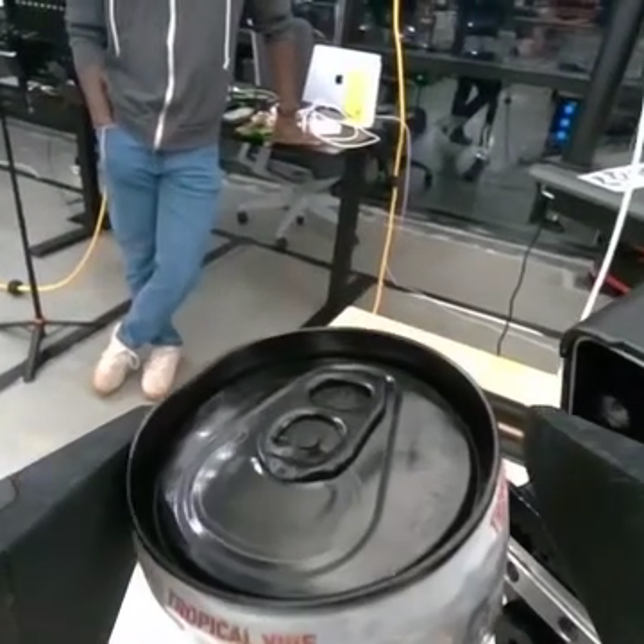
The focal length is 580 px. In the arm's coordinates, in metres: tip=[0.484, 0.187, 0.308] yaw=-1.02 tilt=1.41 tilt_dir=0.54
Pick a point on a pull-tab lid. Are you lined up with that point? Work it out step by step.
Pull-tab lid: at (308, 439)
Spot straight below the gripper: (339, 429)
Offset right in the picture: about -0.008 m
Offset up in the picture: about -0.011 m
Picture right, in the arm's axes = (cos(yaw), sin(yaw)) = (cos(-1.02), sin(-1.02)) = (0.523, -0.852)
Picture up, in the arm's axes = (-sin(yaw), cos(yaw)) = (0.852, 0.523)
Move = offset right * picture right + offset up * picture up = -0.008 * (0.523, -0.852) + (-0.011) * (0.852, 0.523) = (-0.014, 0.001) m
Goal = tip + move = (0.484, 0.187) + (-0.014, 0.001) = (0.470, 0.188) m
Distance to move = sqrt((-0.014)^2 + 0.001^2) = 0.014 m
Lined up (within 0.02 m)? 0.014 < 0.02, so yes
